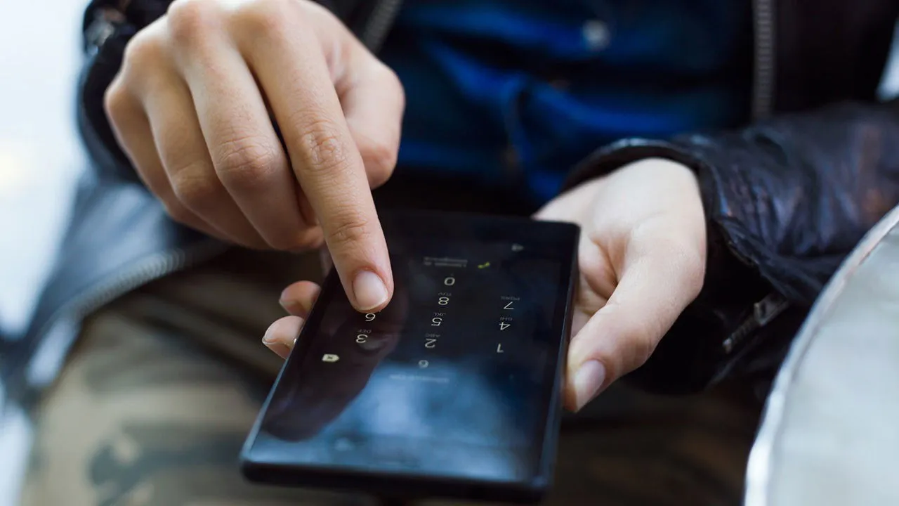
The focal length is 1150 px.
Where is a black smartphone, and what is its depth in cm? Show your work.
Position in the image: (430, 368)
Opposite edges: (284, 484), (578, 236)
Size in the image = √((578 − 284)² + (484 − 236)²) = 385 px
Physical size ≈ 9.3 cm
Distance from the camera = focal length × physical size / size in the image = 1150 × 9.3 / 385 = 27.8 cm
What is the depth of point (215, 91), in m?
0.297
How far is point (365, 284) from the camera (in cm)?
29.3
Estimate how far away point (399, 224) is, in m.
0.331
